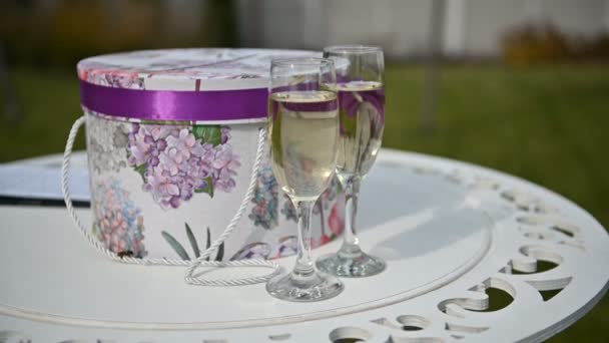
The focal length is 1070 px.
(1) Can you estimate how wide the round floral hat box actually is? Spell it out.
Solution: twenty-four centimetres
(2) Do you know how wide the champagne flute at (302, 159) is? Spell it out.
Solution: five centimetres
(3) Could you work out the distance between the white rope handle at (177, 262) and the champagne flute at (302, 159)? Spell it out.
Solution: nineteen centimetres
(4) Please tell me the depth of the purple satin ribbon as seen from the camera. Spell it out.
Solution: ninety-five centimetres
